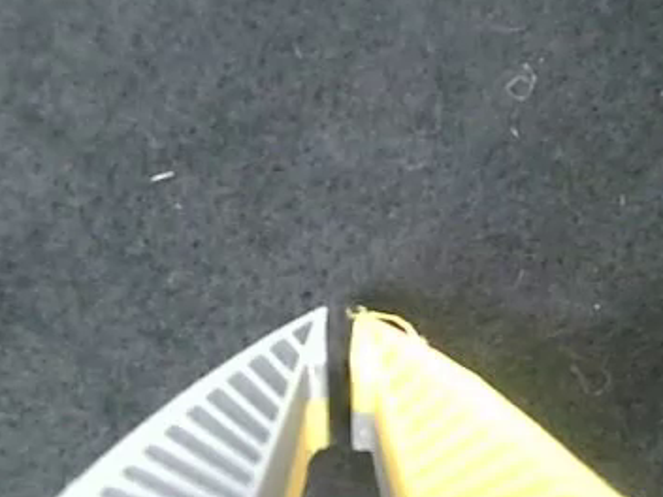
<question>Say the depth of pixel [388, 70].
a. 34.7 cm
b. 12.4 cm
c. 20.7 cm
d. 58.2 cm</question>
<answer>b</answer>
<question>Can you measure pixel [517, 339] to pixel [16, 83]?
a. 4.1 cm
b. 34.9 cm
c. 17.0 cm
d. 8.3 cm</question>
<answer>d</answer>
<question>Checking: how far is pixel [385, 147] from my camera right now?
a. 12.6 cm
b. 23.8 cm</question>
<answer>a</answer>
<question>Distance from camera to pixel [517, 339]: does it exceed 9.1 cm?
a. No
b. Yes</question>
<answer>b</answer>
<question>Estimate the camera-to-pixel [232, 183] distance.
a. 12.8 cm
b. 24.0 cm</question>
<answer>a</answer>
